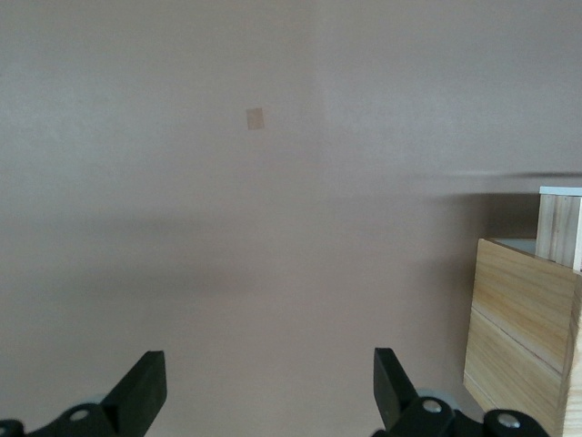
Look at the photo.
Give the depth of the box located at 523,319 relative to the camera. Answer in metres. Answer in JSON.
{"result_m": 0.449}
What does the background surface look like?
It is a plain, pale beige-grey surface with soft shadows.
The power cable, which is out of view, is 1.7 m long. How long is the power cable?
1.7 m
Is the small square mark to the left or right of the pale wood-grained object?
Left
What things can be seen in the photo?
Two black gripper fingers, wood-grained box-like objects and a small tan square
